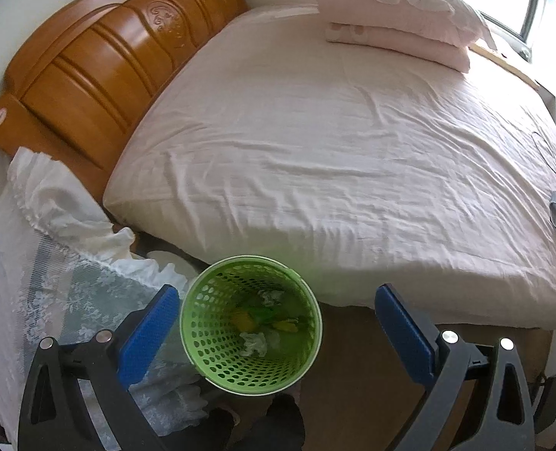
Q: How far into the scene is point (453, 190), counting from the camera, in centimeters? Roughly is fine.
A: 45 cm
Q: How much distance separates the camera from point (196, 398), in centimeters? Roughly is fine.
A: 58 cm
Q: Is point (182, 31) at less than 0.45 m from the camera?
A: no
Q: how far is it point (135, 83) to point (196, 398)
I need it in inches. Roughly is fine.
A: 43 in
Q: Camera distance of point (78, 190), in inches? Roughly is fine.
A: 9 in
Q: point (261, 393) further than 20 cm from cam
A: yes
